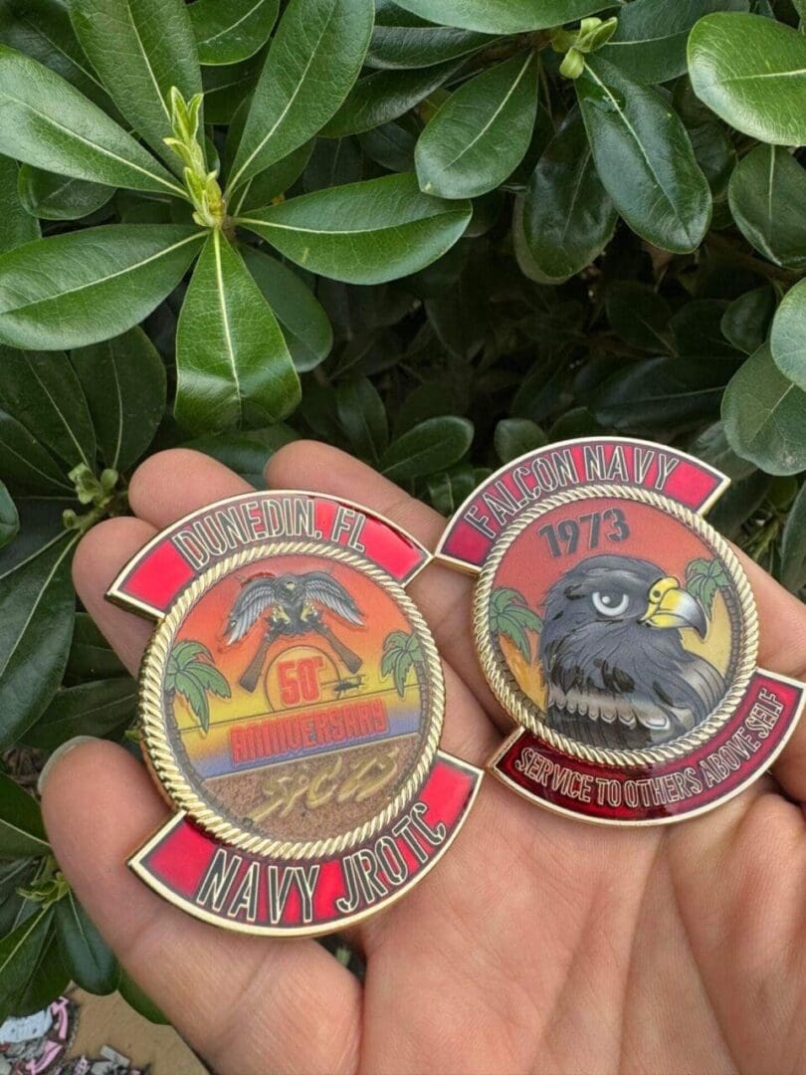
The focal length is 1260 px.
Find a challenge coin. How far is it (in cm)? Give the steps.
Position in the image: (290, 715)
Endpoints: (267, 493), (314, 931)
Apparent size = √((314 - 267)² + (931 - 493)²) = 441 px
Actual size ≈ 5.8 cm
Depth = focal length × actual size / apparent size = 1260 × 5.8 / 441 = 16.6 cm
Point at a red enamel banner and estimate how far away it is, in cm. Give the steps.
Position in the image: (309, 881)
Endpoints: (161, 894), (458, 829)
Apparent size = √((458 - 161)² + (894 - 829)²) = 304 px
Actual size ≈ 3.8 cm
Depth = focal length × actual size / apparent size = 1260 × 3.8 / 304 = 15.8 cm
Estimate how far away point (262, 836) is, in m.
0.159
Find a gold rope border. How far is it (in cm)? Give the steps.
Position in the image: (168, 752)
Endpoints: (168, 793), (413, 602)
Apparent size = √((413 - 168)² + (793 - 602)²) = 311 px
Actual size ≈ 4.0 cm
Depth = focal length × actual size / apparent size = 1260 × 4.0 / 311 = 16.2 cm
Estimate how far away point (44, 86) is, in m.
0.153
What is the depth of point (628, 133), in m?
0.162
